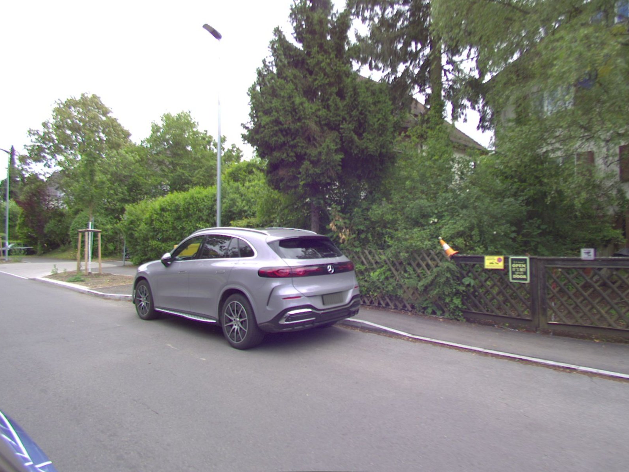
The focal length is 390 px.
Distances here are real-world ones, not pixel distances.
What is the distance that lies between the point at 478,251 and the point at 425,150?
9.54ft

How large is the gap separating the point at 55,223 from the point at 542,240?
39.1 m

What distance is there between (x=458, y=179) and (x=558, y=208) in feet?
11.1

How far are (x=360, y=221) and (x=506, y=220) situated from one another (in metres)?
2.93

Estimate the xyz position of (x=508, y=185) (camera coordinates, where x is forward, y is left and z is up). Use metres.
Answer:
(9.00, -4.50, 1.15)

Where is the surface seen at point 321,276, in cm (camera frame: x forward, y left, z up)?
(519, -10, -52)

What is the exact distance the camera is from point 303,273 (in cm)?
500

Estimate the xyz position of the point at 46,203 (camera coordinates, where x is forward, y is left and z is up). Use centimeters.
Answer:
(3825, 2573, 304)

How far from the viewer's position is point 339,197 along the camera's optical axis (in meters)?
10.5

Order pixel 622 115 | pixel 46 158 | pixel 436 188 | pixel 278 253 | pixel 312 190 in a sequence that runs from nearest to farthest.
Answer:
1. pixel 278 253
2. pixel 622 115
3. pixel 436 188
4. pixel 312 190
5. pixel 46 158

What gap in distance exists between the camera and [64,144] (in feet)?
116

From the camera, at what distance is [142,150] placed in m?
34.4

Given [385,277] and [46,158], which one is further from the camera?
[46,158]

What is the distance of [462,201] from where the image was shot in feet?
26.7

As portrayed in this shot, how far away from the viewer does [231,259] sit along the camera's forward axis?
18.1ft

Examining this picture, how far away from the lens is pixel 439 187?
26.7 ft

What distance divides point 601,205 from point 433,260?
9018mm

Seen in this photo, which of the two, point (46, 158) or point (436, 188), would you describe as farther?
point (46, 158)

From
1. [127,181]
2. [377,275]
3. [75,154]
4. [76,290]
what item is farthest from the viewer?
[75,154]

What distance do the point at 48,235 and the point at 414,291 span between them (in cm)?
3778

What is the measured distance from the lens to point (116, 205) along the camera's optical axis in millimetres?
29975

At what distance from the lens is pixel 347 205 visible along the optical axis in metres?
10.2
